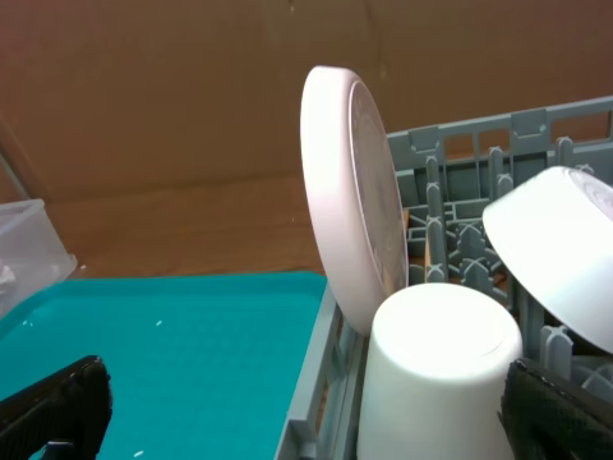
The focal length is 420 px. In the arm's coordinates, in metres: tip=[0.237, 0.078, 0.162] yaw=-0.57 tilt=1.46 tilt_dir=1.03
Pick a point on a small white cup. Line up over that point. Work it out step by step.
Small white cup: pixel (446, 337)
Where the gripper would land: below the image
Offset right in the image ≈ 0.040 m
Offset up in the image ≈ 0.046 m
Image right, in the arm's axes = (cos(yaw), sin(yaw)) = (cos(-0.57), sin(-0.57)) = (0.842, -0.540)
Image up, in the arm's axes = (-sin(yaw), cos(yaw)) = (0.540, 0.842)
Move = offset right · image right + offset up · image up = 0.040 · (0.842, -0.540) + 0.046 · (0.540, 0.842) = (0.059, 0.017) m
Target = tip + move = (0.237, 0.078) + (0.059, 0.017) = (0.296, 0.095) m
Length of the move = √(0.059² + 0.017²) = 0.061 m
Lined up to begin with (within 0.02 m)? 0.061 ≥ 0.02, so no
